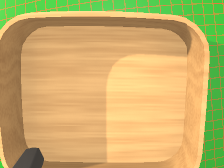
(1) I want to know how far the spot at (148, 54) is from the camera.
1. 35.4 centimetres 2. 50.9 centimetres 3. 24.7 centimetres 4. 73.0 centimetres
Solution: 3
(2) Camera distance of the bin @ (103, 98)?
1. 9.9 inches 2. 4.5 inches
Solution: 1
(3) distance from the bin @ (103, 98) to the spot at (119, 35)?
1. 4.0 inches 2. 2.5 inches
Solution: 2
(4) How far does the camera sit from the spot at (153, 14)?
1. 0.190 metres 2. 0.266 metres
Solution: 1
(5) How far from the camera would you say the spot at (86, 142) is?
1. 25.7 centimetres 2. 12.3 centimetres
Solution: 1
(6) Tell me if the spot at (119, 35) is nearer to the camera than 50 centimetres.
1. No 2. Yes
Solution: 2
